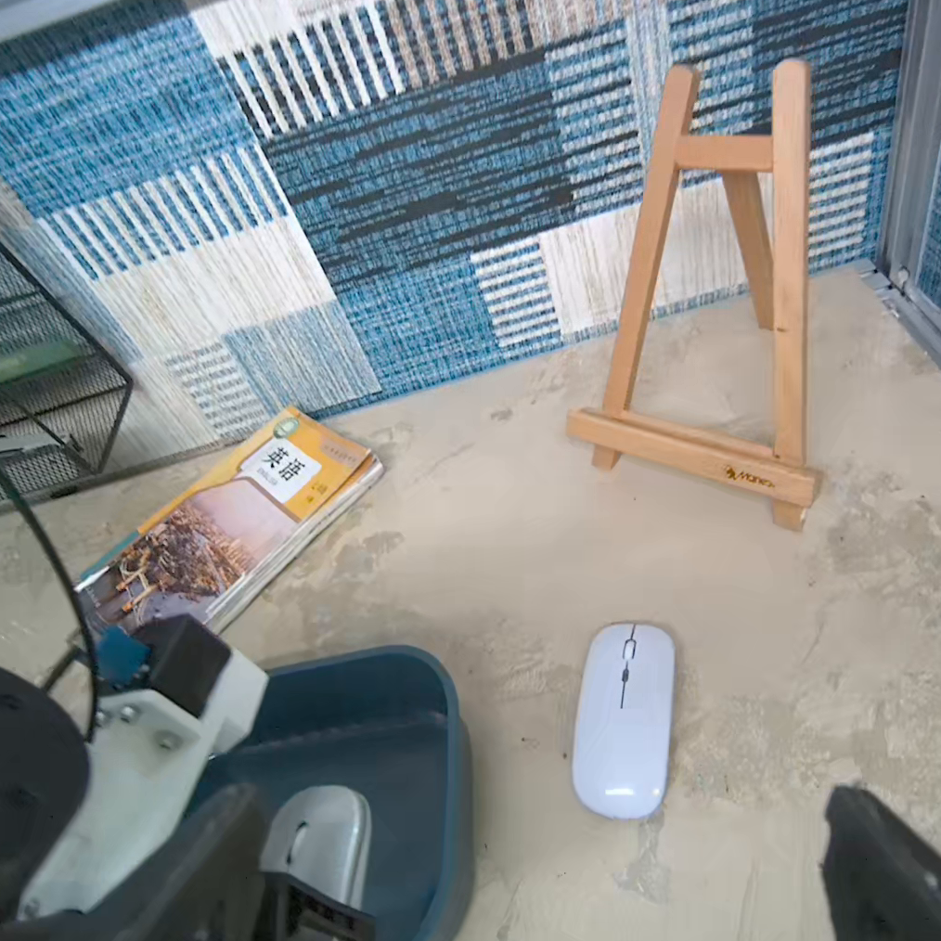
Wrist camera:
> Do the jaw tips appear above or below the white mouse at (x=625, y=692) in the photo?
below
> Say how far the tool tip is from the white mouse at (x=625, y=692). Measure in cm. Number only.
30.3
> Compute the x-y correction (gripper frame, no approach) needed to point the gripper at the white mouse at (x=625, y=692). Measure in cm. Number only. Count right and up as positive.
4.7, -19.6
